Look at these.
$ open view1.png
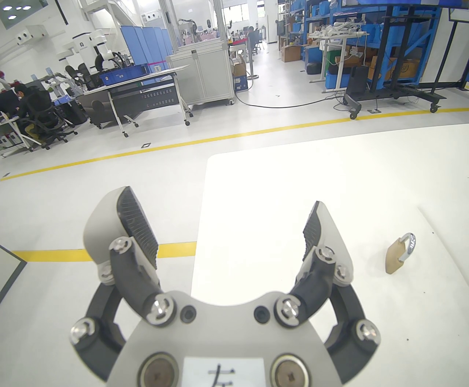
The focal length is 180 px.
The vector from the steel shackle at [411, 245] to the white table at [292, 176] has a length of 0.24 m.
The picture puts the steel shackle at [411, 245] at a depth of 0.21 m.
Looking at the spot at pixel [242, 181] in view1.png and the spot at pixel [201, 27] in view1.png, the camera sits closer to the spot at pixel [242, 181] in view1.png.
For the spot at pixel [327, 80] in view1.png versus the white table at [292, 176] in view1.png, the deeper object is the spot at pixel [327, 80] in view1.png.
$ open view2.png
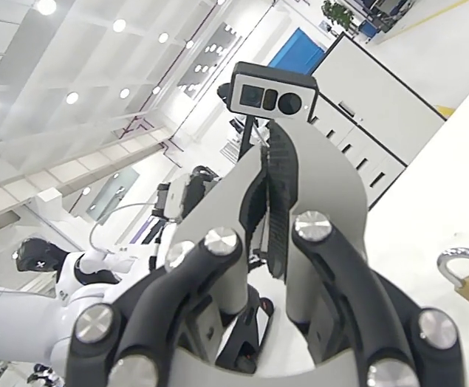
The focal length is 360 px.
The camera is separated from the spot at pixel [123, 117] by 6.03 m.
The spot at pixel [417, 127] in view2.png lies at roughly 2.00 m from the camera.
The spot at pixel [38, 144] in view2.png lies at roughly 4.89 m from the camera.
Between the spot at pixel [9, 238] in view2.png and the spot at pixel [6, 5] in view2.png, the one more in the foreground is the spot at pixel [6, 5] in view2.png.
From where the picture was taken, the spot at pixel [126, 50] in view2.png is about 4.97 m away.
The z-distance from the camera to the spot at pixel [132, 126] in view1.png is 2.94 m.
